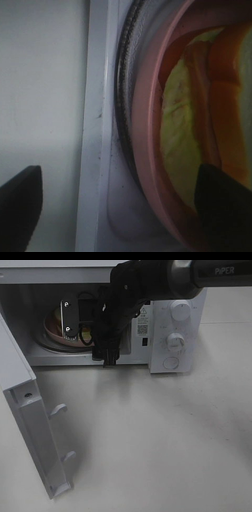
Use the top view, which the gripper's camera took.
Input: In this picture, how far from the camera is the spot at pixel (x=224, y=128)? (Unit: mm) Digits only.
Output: 183
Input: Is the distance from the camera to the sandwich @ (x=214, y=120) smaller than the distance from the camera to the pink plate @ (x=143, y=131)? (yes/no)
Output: No
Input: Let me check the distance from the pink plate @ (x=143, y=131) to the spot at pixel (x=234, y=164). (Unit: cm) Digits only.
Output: 7.9
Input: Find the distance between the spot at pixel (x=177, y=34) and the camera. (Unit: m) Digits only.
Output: 0.197
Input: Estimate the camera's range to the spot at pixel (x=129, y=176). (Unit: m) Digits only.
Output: 0.196
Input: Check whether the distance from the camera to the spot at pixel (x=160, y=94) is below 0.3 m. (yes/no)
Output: Yes
